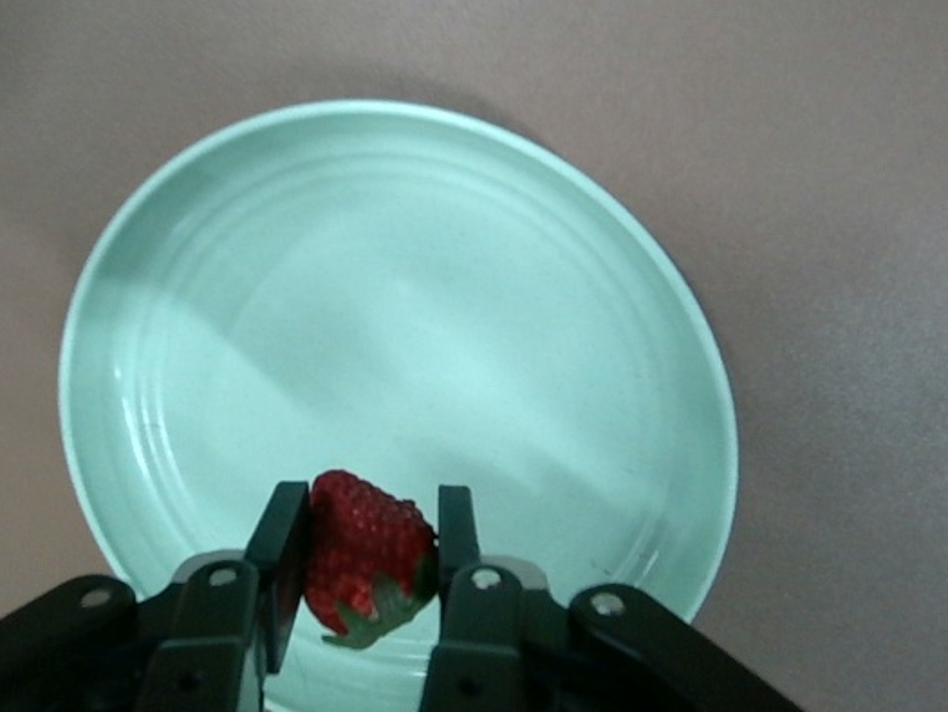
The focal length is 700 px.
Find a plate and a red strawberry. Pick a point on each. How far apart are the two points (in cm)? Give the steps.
Plate: pixel (376, 288), depth ≈ 21.0 cm
Red strawberry: pixel (371, 568), depth ≈ 13.7 cm
Offset in the image plane ≈ 5.5 cm
Depth offset = 21.0 - 13.7 = 7.3 cm
Distance = sqrt(offset in the image plane^2 + depth offset^2) = sqrt(5.5^2 + 7.3^2) = 9.1 cm
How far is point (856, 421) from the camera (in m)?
0.19
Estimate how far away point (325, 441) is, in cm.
22.5
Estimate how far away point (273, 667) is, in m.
0.13
